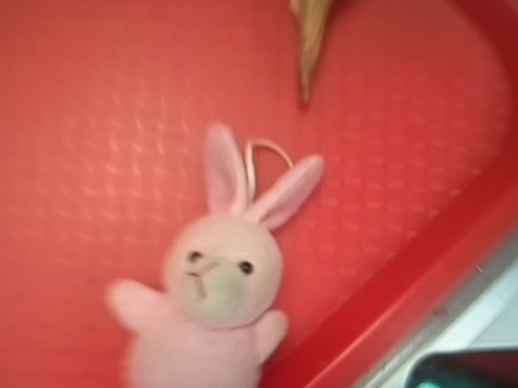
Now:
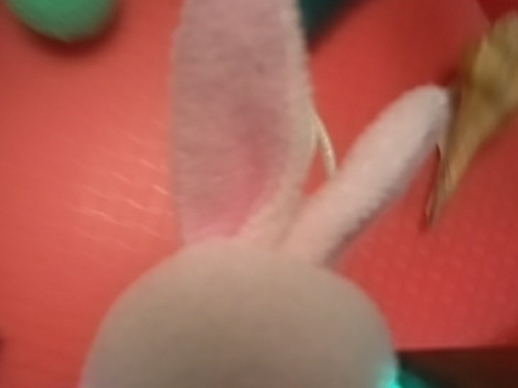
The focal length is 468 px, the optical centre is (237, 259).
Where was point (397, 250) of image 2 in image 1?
[279, 138]
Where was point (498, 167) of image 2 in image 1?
[374, 18]
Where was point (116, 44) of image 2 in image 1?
out of view
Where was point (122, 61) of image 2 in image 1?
out of view
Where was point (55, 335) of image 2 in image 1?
out of view
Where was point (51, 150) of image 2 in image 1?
out of view
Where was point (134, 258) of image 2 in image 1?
out of view
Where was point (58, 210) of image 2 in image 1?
out of view
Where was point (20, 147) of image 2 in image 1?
out of view
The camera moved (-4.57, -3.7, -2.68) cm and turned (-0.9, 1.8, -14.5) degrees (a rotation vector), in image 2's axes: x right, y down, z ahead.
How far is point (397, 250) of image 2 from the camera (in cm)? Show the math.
In image 1: (279, 138)
Lens distortion: small
Corrected for the turn = (279, 138) rotated by (0.9, -1.8, 14.5) degrees = (294, 143)
Disparity in y = 143 - 250 = -107 px
Pixels from centre = 143 - 259 = -116 px
Depth = (focal length * move down - pixels from centre * move ahead) / disparity = (468 * (-3.7) - (-116) * (-2.68)) / (-107) = (-1731.6 - 310.88) / (-107) = -2042.48 / (-107) = 19.1 cm
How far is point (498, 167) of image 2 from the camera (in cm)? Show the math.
In image 1: (374, 18)
Lens distortion: too large to triangulate
Depth by eye ~ 19.5 cm
